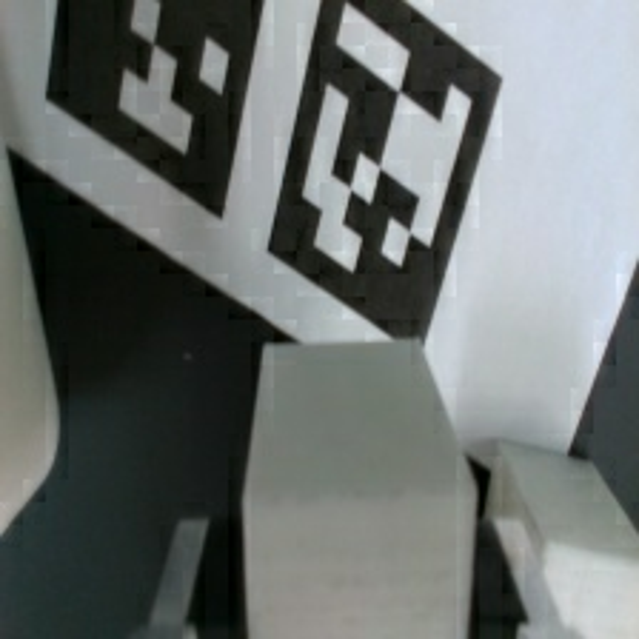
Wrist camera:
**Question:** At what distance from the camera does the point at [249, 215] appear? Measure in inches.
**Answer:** 4.9 inches

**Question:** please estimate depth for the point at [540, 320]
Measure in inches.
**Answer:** 5.2 inches

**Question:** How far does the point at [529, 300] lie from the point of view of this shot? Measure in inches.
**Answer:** 5.1 inches

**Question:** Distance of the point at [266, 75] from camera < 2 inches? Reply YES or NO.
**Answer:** NO

